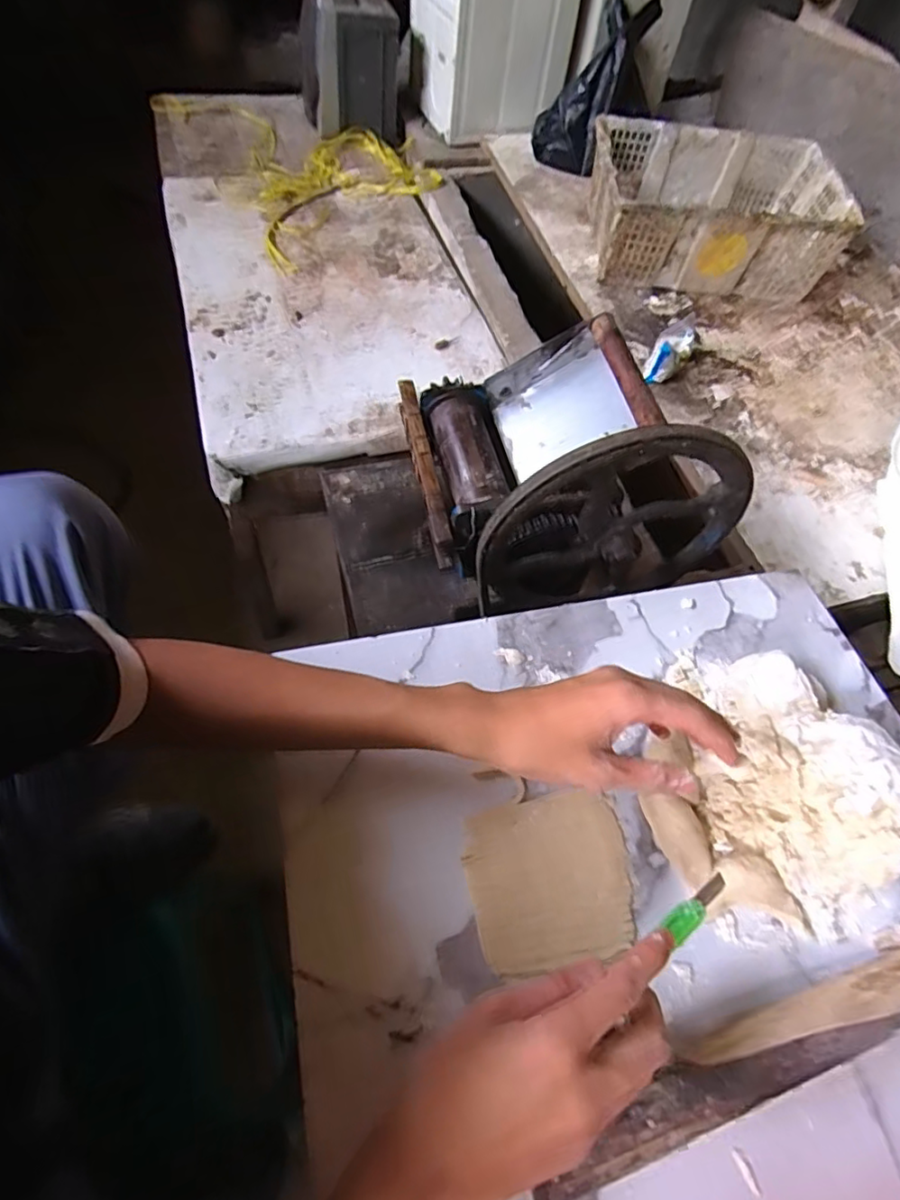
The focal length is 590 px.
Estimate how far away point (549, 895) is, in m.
0.39
